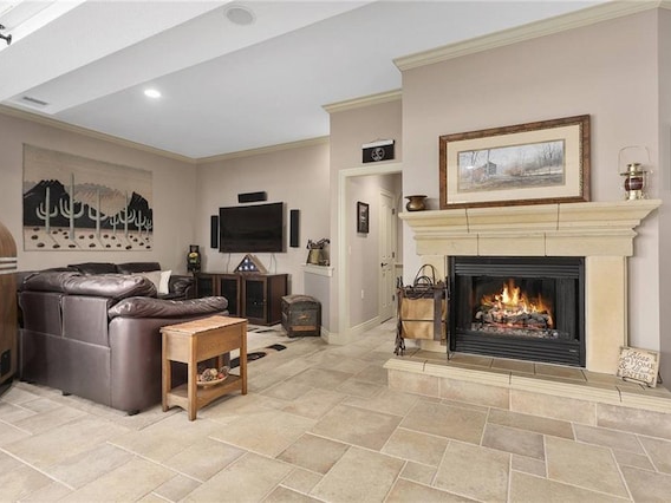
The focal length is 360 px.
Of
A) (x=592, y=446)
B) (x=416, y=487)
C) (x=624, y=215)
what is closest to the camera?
(x=416, y=487)

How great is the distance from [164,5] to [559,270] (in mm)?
3080

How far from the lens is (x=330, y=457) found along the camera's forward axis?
6.30 feet

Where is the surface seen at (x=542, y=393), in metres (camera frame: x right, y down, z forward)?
(1.38, 0.95, 2.40)

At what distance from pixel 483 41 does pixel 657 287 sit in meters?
2.23

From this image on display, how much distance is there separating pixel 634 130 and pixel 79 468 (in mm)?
3980

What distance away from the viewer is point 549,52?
275 centimetres

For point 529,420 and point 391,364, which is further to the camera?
point 391,364

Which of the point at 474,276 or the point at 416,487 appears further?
the point at 474,276

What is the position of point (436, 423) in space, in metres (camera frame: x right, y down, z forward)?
(0.65, 1.11, 2.31)

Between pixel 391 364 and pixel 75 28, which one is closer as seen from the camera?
pixel 75 28

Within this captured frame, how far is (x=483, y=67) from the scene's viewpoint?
2967 millimetres

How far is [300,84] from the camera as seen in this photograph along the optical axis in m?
3.70

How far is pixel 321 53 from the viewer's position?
3.10 metres

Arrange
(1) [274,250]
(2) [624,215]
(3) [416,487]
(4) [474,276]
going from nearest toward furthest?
(3) [416,487] → (2) [624,215] → (4) [474,276] → (1) [274,250]

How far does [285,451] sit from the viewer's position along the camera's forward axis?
6.48 feet

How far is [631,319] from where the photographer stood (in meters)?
2.55

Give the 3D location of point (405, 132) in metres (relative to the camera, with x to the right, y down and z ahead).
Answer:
(0.64, -1.08, 3.29)

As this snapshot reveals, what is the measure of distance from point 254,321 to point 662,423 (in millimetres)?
4630

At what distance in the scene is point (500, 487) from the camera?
1686mm

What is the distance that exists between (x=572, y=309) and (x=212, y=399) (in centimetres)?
272

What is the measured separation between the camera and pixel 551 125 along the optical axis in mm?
2719

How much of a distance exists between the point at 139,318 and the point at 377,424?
67.4 inches
